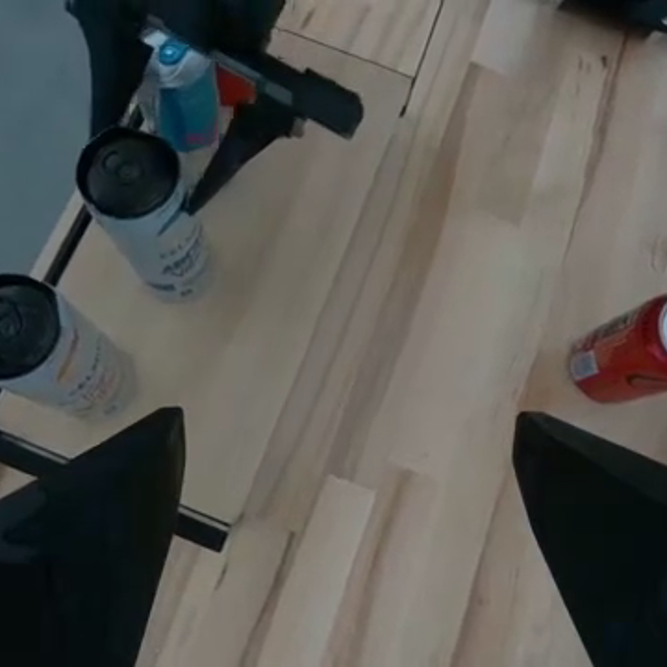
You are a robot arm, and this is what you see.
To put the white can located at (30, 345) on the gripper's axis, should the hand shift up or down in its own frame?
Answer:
Down
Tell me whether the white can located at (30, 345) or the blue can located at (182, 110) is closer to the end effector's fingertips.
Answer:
The white can
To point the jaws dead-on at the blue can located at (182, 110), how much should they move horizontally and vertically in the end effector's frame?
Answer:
Left 9.5 cm, up 6.3 cm
